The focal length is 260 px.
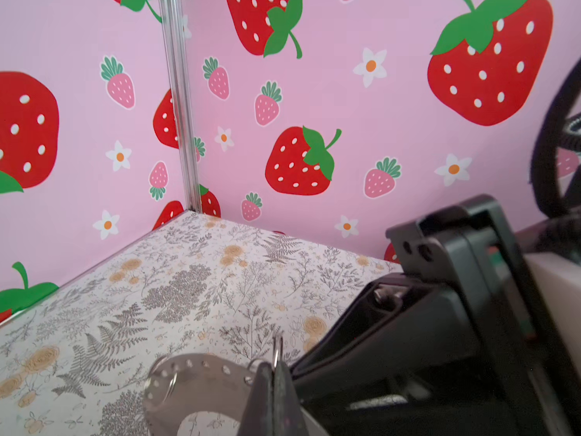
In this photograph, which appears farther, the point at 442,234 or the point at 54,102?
the point at 54,102

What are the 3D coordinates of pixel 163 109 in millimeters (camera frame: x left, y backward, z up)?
(334, -668, 264)

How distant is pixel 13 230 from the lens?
0.410 meters

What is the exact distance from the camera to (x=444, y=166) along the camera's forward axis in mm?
557

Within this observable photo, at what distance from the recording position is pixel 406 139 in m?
0.562

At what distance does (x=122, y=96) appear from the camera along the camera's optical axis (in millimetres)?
557

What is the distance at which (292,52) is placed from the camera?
57.3cm

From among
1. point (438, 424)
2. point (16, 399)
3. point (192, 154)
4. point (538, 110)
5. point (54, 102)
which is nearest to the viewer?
point (438, 424)

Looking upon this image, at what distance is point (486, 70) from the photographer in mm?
480

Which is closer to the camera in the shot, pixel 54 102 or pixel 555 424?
pixel 555 424

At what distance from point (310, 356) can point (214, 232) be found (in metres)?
0.592

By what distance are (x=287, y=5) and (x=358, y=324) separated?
613 mm

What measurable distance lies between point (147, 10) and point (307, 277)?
65.6 cm

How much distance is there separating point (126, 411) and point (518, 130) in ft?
2.410

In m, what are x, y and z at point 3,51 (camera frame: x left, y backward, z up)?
(0.431, -0.369, 0.234)

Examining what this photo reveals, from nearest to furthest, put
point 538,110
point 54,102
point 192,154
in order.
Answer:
point 54,102, point 538,110, point 192,154

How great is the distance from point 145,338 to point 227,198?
0.460 meters

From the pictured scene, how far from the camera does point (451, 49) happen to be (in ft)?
1.591

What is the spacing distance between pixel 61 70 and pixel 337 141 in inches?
21.40

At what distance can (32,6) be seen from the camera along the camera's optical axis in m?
0.393

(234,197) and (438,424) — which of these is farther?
(234,197)

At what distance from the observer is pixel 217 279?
52.0 cm

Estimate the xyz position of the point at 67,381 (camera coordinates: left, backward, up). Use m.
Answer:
(0.302, -0.325, -0.206)
